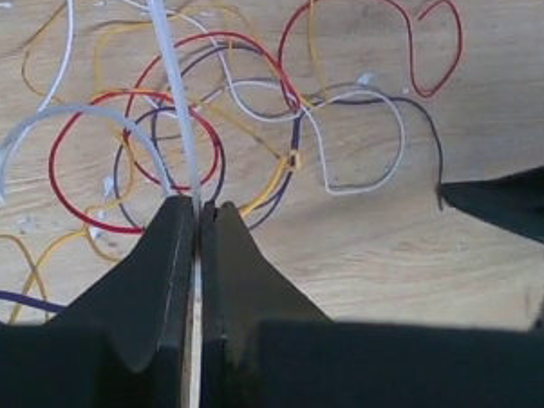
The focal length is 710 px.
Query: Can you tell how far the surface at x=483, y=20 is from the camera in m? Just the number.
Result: 0.51
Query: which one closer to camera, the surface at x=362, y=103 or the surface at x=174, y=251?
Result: surface at x=174, y=251
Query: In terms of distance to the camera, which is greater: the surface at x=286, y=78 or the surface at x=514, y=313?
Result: surface at x=514, y=313
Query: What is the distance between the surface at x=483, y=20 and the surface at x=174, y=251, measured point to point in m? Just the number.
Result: 0.46
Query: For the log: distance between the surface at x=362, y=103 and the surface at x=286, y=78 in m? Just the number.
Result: 0.06
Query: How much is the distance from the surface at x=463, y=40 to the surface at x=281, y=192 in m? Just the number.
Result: 0.18
